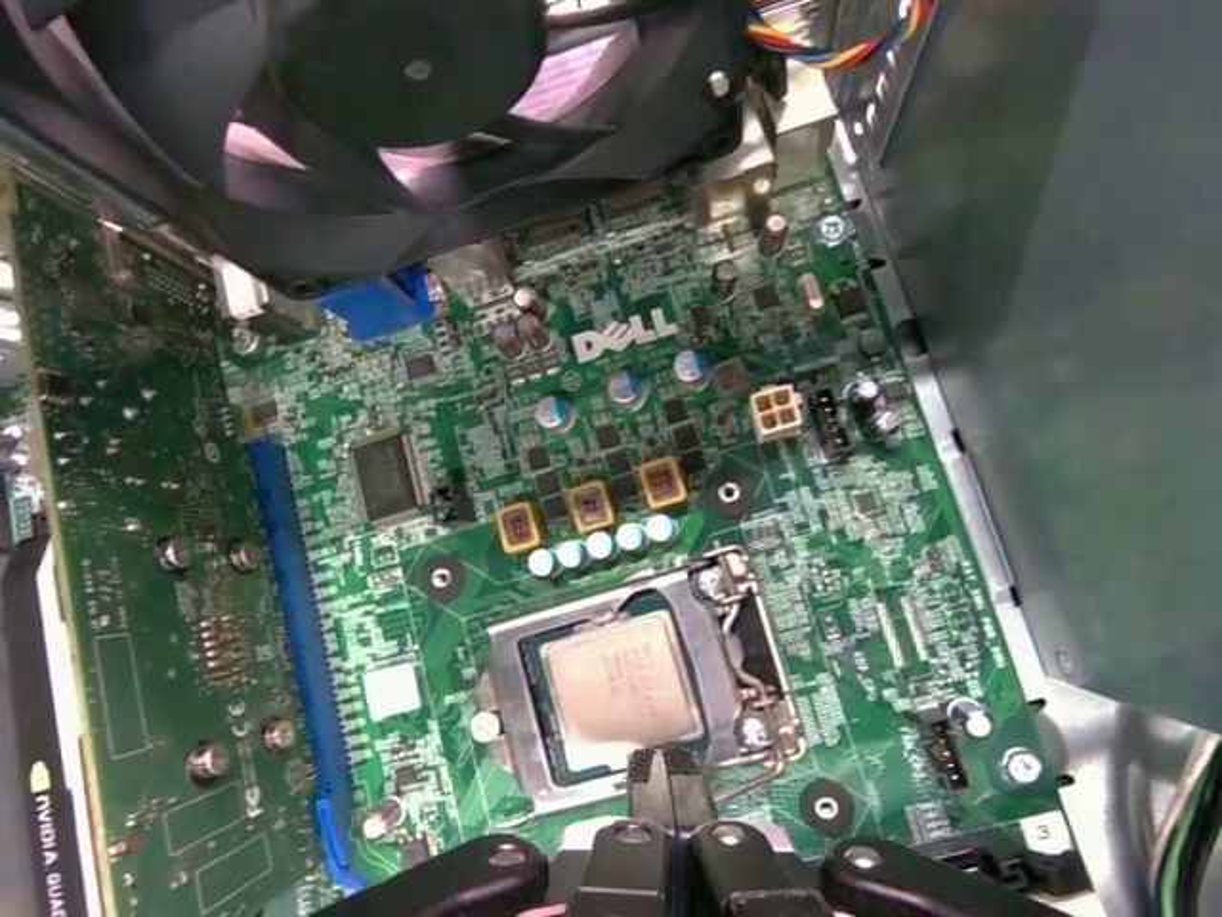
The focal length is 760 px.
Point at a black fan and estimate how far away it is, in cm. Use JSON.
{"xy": [422, 98], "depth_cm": 10.8}
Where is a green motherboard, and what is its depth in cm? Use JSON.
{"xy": [783, 518], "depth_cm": 18.3}
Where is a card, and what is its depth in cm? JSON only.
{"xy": [115, 575], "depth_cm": 13.8}
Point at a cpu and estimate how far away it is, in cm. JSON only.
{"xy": [615, 681], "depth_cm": 17.8}
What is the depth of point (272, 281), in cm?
14.0
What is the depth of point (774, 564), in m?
0.182
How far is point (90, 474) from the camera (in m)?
0.139
